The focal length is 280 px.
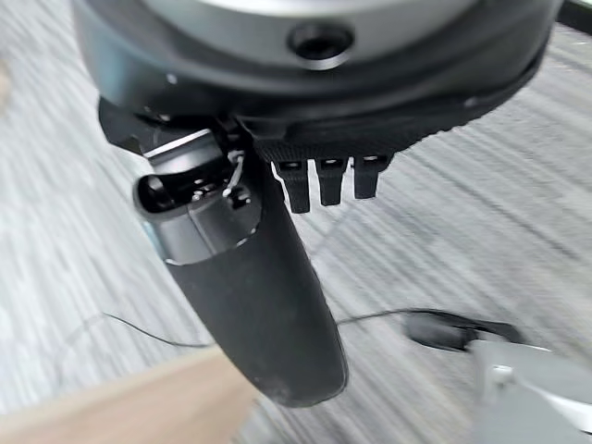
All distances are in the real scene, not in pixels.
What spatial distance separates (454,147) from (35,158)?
69.80 inches

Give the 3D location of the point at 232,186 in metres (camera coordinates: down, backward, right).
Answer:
(-0.010, -0.061, -0.013)

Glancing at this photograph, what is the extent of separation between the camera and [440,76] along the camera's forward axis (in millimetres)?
43

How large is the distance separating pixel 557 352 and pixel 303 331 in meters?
0.58

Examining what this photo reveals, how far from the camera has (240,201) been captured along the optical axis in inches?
2.45

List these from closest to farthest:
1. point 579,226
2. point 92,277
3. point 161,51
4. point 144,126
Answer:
point 161,51 < point 144,126 < point 579,226 < point 92,277

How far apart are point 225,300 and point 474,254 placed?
56.7cm

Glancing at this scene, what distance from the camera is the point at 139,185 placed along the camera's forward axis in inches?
2.65

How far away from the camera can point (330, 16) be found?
0.139ft

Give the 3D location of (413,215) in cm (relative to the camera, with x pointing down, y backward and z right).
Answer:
(-3.2, -56.7, 24.2)

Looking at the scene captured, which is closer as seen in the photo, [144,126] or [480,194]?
[144,126]

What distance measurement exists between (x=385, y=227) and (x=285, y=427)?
51.0 cm

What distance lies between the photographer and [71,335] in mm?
1043

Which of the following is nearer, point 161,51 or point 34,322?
point 161,51

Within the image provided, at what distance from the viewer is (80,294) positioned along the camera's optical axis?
1.05m

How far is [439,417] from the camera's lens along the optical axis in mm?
512

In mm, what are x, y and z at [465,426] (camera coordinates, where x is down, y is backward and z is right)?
(343, -490, 303)

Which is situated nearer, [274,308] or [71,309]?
[274,308]

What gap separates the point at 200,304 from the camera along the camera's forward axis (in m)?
0.07

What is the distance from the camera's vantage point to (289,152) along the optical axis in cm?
6.8

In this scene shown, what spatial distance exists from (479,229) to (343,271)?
268mm

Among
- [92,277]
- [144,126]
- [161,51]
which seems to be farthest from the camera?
[92,277]

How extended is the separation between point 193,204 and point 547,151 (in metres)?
0.65
